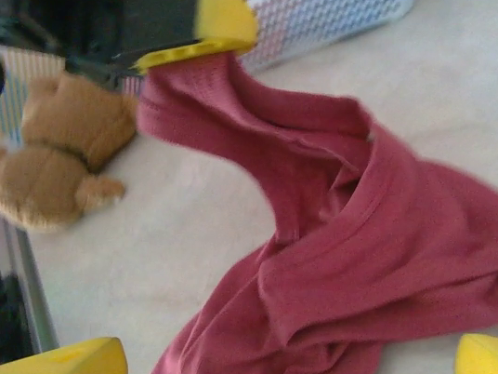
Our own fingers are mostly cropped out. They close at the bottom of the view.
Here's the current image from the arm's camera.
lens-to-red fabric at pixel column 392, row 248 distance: 0.242 metres
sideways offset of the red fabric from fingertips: right 0.070 metres
